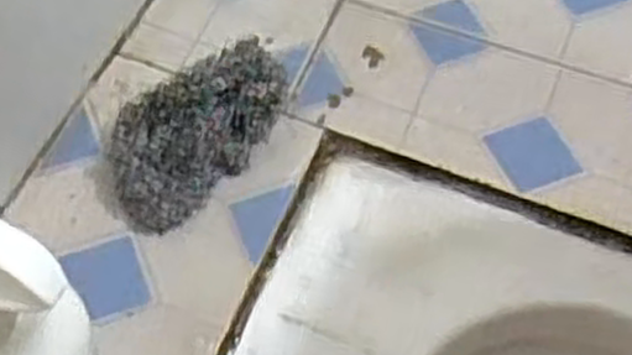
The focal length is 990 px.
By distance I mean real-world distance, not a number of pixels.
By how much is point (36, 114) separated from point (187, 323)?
0.600ft

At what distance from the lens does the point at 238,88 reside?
0.571 m

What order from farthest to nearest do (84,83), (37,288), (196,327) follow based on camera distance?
(84,83) > (196,327) > (37,288)

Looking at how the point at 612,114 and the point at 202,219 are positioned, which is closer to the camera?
the point at 202,219

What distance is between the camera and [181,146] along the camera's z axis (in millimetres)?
568

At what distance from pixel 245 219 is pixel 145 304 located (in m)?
0.078

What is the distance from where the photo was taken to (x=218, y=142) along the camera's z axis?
572 millimetres

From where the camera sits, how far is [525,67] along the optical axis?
65.0cm

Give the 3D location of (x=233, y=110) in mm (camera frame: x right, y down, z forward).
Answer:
(-48, -39, 571)

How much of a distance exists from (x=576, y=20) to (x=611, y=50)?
3.0cm

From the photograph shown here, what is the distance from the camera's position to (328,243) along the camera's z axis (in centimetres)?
58.1

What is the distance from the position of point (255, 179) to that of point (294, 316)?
8.6 centimetres

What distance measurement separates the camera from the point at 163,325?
54.0 centimetres

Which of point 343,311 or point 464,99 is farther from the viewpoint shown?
point 464,99

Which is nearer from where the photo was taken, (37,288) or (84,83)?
(37,288)

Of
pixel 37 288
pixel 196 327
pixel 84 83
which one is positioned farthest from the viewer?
pixel 84 83

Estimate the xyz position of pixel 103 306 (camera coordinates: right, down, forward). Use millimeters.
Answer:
(-117, 71, 540)

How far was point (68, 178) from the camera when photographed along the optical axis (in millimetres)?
581

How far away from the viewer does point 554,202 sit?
599 mm

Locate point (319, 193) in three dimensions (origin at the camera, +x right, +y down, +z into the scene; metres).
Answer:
(0.002, 0.009, 0.595)

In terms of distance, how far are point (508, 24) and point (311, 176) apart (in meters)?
0.178

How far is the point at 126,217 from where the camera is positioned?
0.565 metres

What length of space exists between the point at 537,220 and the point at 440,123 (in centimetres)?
8.3
